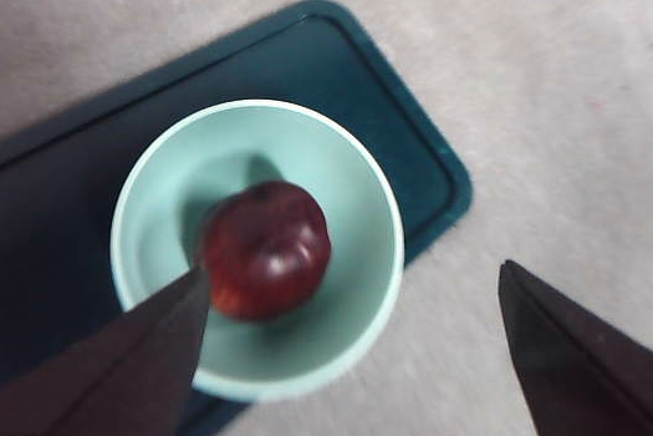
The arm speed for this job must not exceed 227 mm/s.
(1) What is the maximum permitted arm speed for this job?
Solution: 227 mm/s
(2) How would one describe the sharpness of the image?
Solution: The image is somewhat blurred and lacks fine detail.
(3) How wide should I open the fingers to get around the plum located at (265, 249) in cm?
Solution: 5.3 cm
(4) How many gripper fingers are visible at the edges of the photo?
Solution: Two gripper fingers.
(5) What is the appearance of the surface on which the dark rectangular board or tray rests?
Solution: It is a light greyish surface with a mottled appearance.
